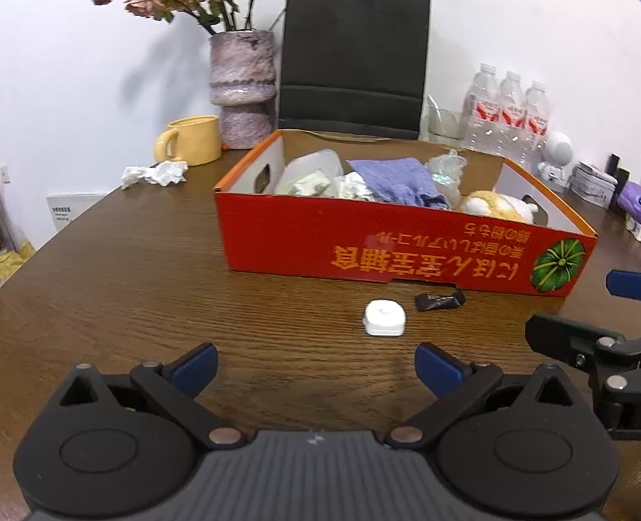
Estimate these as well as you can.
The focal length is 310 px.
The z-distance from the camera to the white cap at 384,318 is 0.20m.
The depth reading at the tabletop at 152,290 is 0.23m.
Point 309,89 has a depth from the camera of 0.49m.
